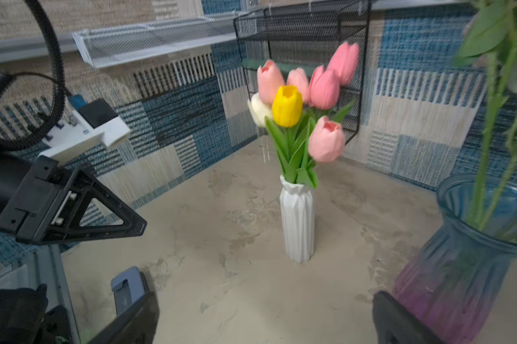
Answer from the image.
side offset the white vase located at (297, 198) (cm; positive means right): 5
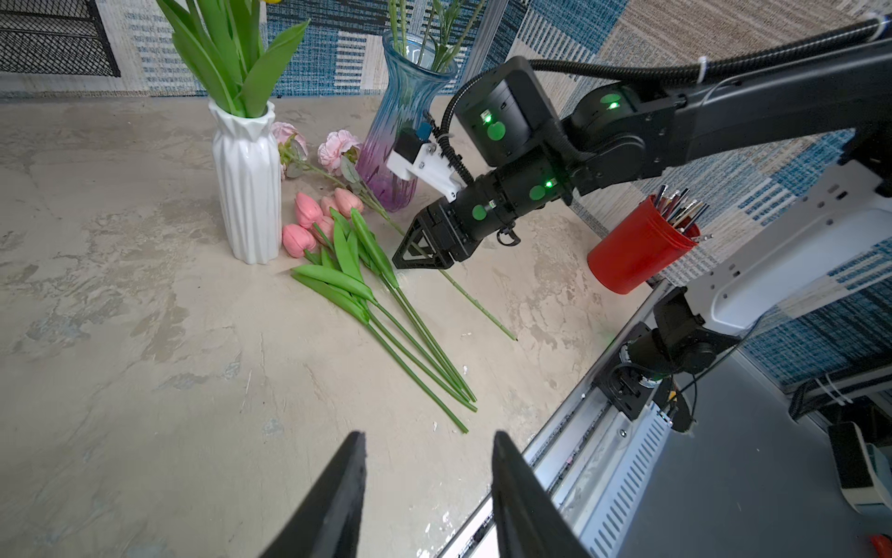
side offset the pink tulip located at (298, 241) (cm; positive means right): -17
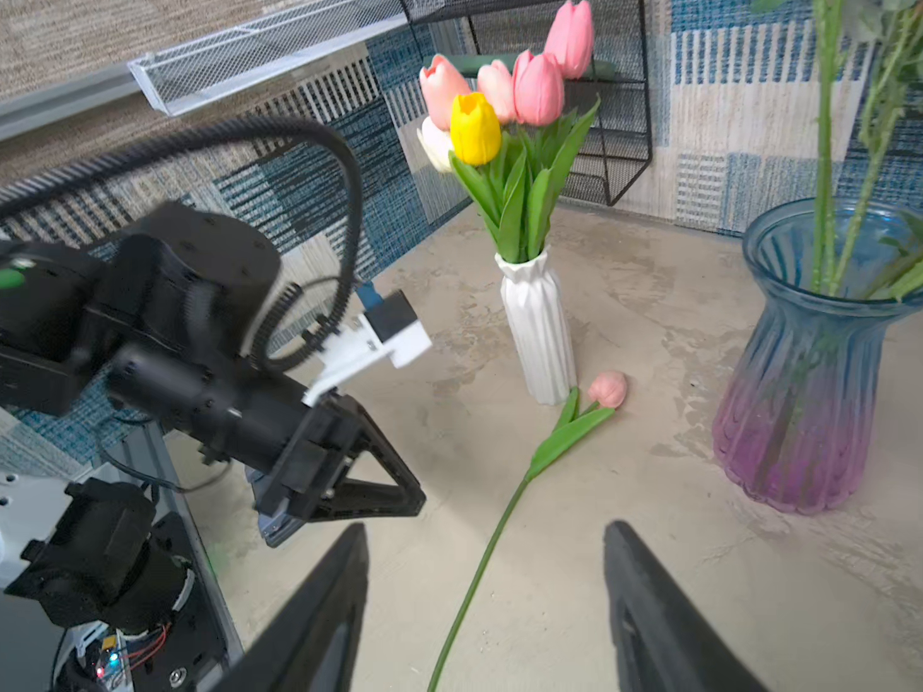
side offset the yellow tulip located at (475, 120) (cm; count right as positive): -1
